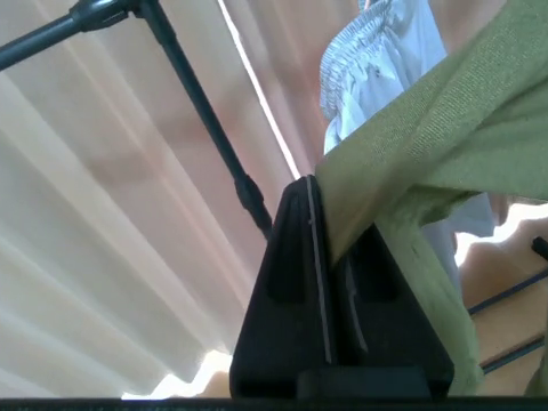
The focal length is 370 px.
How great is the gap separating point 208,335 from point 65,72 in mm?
779

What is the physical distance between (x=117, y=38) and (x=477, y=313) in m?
1.149

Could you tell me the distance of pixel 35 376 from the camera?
1008 millimetres

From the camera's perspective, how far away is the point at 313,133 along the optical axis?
0.813m

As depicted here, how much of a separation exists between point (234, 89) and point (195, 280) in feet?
1.624

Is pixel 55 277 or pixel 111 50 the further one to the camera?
pixel 55 277

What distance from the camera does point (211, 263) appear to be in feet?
3.082

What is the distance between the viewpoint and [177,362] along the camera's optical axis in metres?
1.139

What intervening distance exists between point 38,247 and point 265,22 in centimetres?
64.9

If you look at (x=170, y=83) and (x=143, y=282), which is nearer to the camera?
(x=170, y=83)

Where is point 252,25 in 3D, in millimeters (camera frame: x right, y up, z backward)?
(-39, 326, -672)

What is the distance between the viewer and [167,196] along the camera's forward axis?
0.803 meters

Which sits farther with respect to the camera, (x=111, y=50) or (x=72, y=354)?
(x=72, y=354)

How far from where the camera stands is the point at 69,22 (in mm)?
349

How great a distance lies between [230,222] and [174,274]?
0.664ft

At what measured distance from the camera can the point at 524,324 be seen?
1011mm

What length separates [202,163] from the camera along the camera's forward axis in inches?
30.76

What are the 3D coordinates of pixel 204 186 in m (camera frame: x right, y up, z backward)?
(-0.150, 0.042, -0.812)

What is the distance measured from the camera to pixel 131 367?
1.097 metres

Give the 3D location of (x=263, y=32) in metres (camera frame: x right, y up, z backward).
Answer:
(-0.020, 0.317, -0.679)

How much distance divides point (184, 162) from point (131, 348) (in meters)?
0.603
